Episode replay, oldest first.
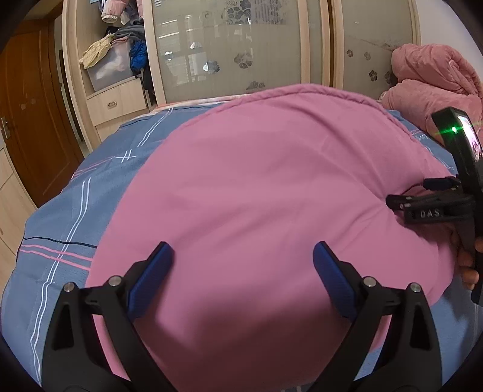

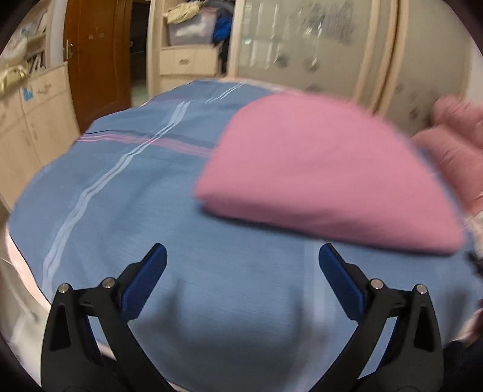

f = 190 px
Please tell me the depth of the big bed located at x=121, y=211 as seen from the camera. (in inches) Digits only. 7.4
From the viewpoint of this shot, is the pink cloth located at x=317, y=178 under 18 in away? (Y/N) Y
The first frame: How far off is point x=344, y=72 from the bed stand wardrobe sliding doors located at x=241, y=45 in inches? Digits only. 23.5
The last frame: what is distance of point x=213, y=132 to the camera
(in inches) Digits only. 14.1
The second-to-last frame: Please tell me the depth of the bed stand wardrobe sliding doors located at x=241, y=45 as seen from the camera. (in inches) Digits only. 27.3
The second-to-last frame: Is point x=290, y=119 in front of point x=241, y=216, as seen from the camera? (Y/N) N
